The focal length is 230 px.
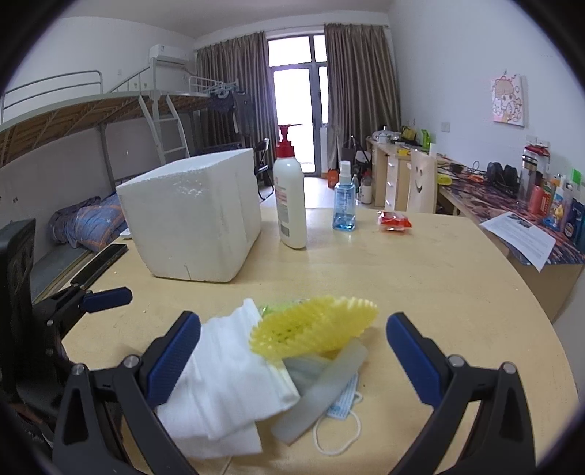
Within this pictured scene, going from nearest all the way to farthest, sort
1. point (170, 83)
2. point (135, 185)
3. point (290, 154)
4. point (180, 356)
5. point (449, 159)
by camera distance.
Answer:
1. point (180, 356)
2. point (135, 185)
3. point (290, 154)
4. point (449, 159)
5. point (170, 83)

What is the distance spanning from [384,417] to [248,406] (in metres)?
0.115

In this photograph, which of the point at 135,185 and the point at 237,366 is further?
the point at 135,185

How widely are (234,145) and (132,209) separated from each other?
137.98 inches

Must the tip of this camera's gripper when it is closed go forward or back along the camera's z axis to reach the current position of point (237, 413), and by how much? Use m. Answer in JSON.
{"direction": "back", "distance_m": 0.025}

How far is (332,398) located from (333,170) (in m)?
3.265

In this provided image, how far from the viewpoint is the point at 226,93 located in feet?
7.480

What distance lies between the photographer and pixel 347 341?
6.94 inches

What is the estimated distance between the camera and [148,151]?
94.99 inches

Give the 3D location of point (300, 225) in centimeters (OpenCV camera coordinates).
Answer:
(1.1, -3.6, 34.6)

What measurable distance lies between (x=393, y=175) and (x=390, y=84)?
2.268 meters

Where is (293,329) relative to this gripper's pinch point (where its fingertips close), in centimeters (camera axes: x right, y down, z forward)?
(-0.1, 1.3, 0.1)

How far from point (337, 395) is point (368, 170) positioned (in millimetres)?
2935

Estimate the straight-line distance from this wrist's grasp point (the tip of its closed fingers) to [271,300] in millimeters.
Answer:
148

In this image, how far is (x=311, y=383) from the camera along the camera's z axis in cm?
15.5

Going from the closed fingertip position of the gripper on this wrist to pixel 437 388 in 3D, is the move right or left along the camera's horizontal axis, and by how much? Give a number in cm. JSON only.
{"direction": "right", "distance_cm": 5.0}

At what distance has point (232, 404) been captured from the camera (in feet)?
0.365

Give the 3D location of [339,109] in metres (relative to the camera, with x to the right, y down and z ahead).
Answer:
(0.705, -2.118, 2.875)

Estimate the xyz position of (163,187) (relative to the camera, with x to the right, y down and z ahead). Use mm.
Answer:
(-158, -75, 233)

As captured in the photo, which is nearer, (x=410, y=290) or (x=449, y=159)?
(x=410, y=290)

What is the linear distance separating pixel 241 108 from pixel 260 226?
130.91 inches

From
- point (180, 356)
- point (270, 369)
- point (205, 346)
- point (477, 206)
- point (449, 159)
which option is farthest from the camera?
point (449, 159)

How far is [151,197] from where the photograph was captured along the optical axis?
0.796 ft

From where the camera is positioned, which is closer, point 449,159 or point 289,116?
point 449,159

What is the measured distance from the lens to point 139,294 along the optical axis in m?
0.287

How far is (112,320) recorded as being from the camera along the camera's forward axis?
0.236 meters

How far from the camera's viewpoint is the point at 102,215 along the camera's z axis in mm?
1045
